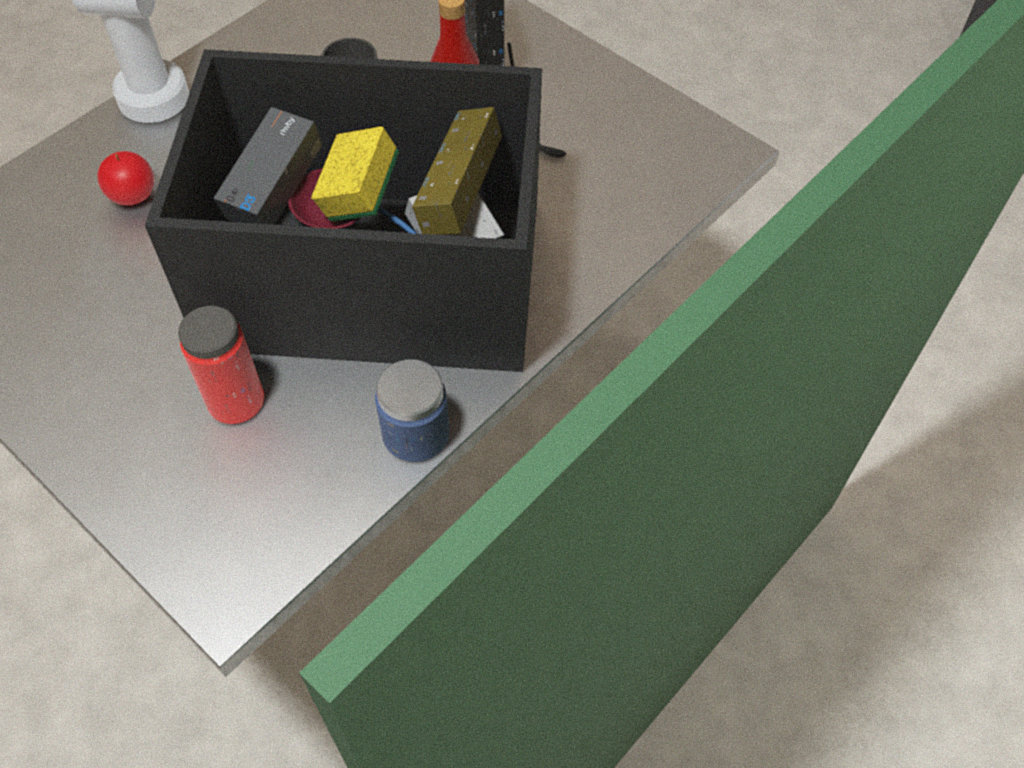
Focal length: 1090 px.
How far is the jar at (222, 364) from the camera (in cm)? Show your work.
Physical size ≈ 6.2 cm
Edge pixels: (193, 377), (249, 352)
Size in pixels = √((249 - 193)² + (377 - 352)²) = 61 px
Distance = focal length · physical size / size in pixels = 1090 · 6.2 / 61 = 110.8 cm
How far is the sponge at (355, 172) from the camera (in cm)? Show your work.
Physical size ≈ 10.6 cm
Edge pixels: (338, 219), (372, 128)
Size in pixels = √((372 - 338)² + (219 - 128)²) = 97 px
Distance = focal length · physical size / size in pixels = 1090 · 10.6 / 97 = 119.1 cm
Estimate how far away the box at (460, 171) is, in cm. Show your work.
Physical size ≈ 5.6 cm
Edge pixels: (434, 160), (482, 181)
Size in pixels = √((482 - 434)² + (181 - 160)²) = 52 px
Distance = focal length · physical size / size in pixels = 1090 · 5.6 / 52 = 117.4 cm
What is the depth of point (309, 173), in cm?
121.3
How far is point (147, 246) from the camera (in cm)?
134.9
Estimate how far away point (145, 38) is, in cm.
138.1
